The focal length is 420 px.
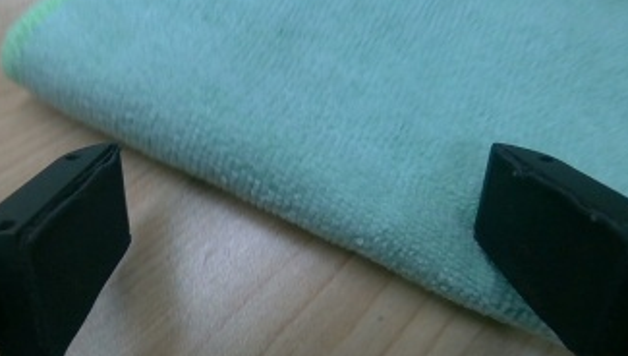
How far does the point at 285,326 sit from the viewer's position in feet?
0.33

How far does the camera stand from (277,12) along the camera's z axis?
0.12 m

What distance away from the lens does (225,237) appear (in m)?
0.11

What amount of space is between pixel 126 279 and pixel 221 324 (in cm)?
2.6

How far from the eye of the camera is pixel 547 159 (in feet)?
0.28

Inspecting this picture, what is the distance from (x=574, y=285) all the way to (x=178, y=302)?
0.08 m

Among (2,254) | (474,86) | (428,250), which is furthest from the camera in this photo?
(474,86)

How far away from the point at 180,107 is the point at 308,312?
0.06 metres

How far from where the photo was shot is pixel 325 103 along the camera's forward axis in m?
0.11

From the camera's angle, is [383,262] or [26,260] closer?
[26,260]

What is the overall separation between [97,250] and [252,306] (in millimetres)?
39

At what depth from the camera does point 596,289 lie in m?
0.07

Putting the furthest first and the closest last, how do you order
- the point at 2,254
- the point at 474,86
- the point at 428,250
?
the point at 474,86, the point at 428,250, the point at 2,254

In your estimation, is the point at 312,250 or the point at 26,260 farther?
the point at 312,250

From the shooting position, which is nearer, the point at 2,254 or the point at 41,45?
the point at 2,254

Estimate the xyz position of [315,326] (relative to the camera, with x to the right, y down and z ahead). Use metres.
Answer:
(0.000, 0.035, 0.100)

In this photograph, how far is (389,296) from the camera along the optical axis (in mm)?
104

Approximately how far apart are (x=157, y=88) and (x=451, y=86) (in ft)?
0.25

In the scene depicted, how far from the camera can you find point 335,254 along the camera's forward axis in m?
0.11

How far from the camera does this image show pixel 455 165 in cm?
10.4

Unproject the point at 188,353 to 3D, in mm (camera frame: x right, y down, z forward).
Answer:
(-29, 40, 95)

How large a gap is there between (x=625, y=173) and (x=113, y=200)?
11.8 centimetres

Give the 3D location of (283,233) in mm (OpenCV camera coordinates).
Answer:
(-8, 14, 108)
